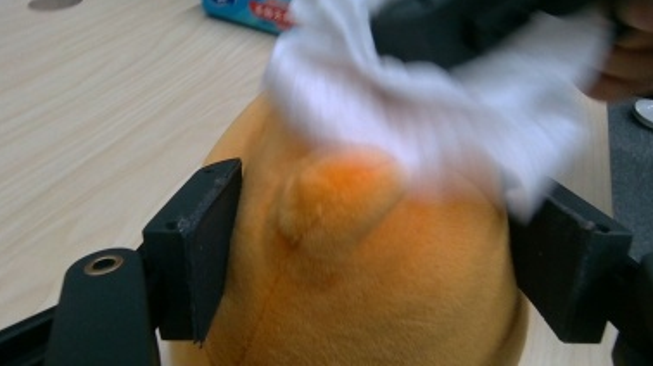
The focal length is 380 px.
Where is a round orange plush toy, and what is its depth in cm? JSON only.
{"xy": [370, 275], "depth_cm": 6.9}
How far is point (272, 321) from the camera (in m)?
0.073
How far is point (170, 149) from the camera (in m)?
0.236
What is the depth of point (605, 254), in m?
0.065
